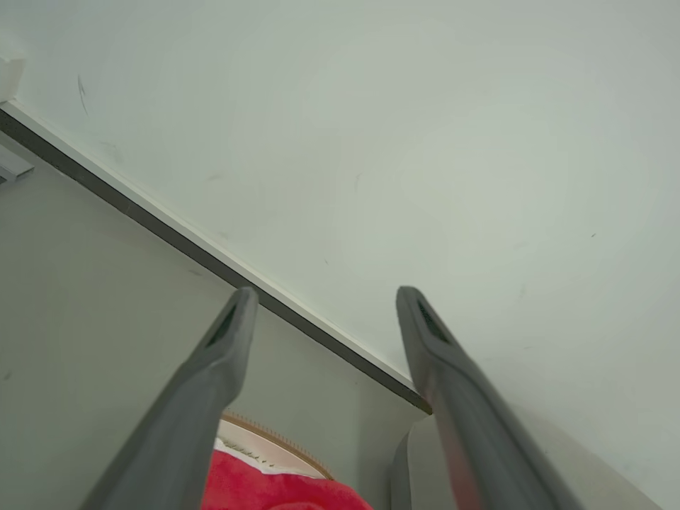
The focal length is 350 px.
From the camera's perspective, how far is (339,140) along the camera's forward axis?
61.5 cm

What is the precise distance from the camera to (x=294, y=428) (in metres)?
0.657

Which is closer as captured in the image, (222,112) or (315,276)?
(222,112)

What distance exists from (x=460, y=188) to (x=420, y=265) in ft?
0.579

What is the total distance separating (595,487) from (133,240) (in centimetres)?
92.9

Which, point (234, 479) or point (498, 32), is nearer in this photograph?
point (234, 479)

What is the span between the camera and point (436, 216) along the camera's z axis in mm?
678

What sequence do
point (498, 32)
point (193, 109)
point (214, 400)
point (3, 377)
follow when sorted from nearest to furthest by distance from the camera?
point (214, 400), point (3, 377), point (498, 32), point (193, 109)

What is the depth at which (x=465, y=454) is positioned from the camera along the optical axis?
62mm

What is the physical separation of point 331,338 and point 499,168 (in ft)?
1.710

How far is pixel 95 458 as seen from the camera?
16.26 inches

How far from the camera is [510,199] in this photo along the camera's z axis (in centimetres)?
65.3

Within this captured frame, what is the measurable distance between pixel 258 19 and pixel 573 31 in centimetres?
46.3

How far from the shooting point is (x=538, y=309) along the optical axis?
0.779 meters

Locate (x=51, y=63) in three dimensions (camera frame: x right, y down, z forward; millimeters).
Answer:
(-500, -335, 564)

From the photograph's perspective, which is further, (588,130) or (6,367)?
(588,130)

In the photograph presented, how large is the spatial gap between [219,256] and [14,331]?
14.64 inches

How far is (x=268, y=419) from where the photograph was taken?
0.629m

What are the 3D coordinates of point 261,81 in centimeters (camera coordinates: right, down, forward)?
(-13.0, -28.6, 57.0)

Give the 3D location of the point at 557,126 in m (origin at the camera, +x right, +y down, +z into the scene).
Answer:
(0.355, -0.210, 0.585)

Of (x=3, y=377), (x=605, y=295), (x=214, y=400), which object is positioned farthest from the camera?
(x=605, y=295)

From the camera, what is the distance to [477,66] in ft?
1.794

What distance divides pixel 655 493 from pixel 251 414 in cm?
146.5
